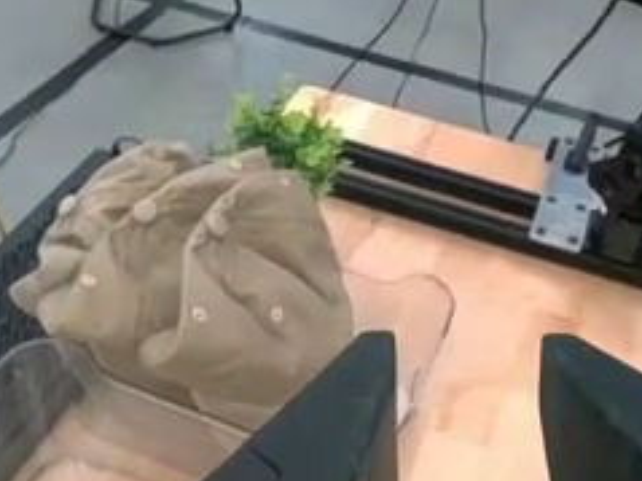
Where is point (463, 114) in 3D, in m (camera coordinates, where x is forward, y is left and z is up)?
(2.627, -0.437, 0.386)

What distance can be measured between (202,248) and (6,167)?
74.20 inches

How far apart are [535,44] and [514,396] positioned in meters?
2.52

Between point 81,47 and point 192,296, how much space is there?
243.3cm

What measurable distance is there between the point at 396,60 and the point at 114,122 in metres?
0.95

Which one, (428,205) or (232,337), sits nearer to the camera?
(232,337)

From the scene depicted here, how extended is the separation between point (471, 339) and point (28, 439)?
1.174 feet

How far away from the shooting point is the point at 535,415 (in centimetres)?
68.4

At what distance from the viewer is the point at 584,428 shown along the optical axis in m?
0.09

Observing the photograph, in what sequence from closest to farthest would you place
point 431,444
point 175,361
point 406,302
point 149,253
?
point 175,361, point 149,253, point 431,444, point 406,302

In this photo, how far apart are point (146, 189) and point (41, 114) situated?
2004 mm

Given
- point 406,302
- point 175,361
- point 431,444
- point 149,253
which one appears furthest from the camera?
point 406,302

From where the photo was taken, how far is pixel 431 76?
2788 millimetres

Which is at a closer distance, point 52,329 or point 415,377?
point 52,329

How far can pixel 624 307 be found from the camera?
0.79 metres

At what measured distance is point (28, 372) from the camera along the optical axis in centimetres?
58.8

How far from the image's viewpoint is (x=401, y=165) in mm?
902

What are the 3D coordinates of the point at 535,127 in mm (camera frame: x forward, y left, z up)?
(2591, -653, 342)

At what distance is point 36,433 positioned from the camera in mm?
626

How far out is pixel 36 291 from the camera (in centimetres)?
55.3

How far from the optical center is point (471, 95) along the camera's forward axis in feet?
8.92

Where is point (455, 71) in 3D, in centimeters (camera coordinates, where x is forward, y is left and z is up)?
(281.2, -44.2, 55.4)

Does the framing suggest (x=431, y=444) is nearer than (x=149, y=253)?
No
